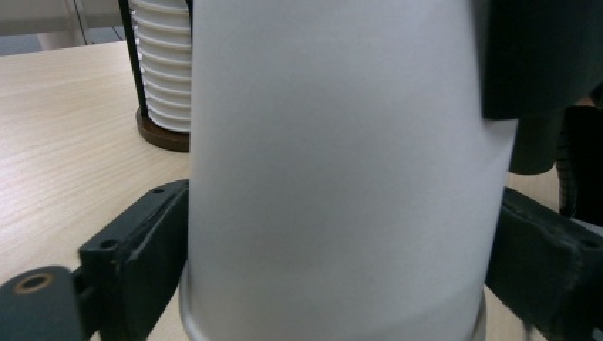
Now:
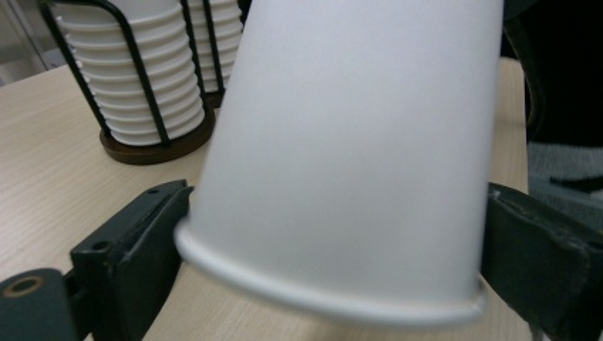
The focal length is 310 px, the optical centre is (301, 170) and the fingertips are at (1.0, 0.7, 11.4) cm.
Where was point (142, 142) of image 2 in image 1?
[179, 128]
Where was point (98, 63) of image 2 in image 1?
[157, 43]
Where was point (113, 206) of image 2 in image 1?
[137, 185]
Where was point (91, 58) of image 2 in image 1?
[151, 37]
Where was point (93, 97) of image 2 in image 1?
[141, 75]
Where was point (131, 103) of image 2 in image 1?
[179, 87]
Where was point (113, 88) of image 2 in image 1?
[164, 70]
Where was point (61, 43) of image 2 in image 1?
[126, 18]
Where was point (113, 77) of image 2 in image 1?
[167, 59]
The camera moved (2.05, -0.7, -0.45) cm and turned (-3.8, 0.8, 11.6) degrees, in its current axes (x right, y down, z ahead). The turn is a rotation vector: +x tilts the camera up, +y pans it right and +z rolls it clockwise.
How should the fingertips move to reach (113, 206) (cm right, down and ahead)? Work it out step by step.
Same point in image 1: (137, 185)
Lens distortion: small
Without the rotation = (137, 185) rotated by (3.8, -0.8, -11.6) degrees = (137, 198)
Parallax in x = 137 − 113 = 24 px
Pixels from centre = 137 − 301 = -164 px
Depth = (focal length × move right − pixels from centre × move ahead) ÷ parallax = (310 × 2.05 − (-164) × (-0.45)) ÷ 24 = (635.5 − 73.8) ÷ 24 = 561.7 ÷ 24 = 23.4 cm
Right of the camera ≈ -14.4 cm
Down from the camera ≈ 2.7 cm
From the fingertips = (right, down, depth) − fingertips = (-14.4, 2.7, 23.4) − (1.0, 0.7, 11.4) = (-15.4, 2.0, 12.0) cm
Between the fingers? no
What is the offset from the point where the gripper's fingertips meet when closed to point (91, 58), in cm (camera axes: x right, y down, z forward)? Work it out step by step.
Same point in image 1: (151, 37)
Lens distortion: small
Without the rotation = (151, 37) rotated by (3.8, -0.8, -11.6) degrees = (115, 46)
Parallax in x = 115 − 91 = 24 px
Pixels from centre = 115 − 301 = -186 px
Depth = (focal length × move right − pixels from centre × move ahead) ÷ parallax = (310 × 2.05 − (-186) × (-0.45)) ÷ 24 = (635.5 − 83.7) ÷ 24 = 551.8 ÷ 24 = 23.0 cm
Right of the camera ≈ -15.8 cm
Down from the camera ≈ -8.4 cm
From the fingertips = (right, down, depth) − fingertips = (-15.8, -8.4, 23.0) − (1.0, 0.7, 11.4) = (-16.8, -9.1, 11.6) cm
Between the fingers? no
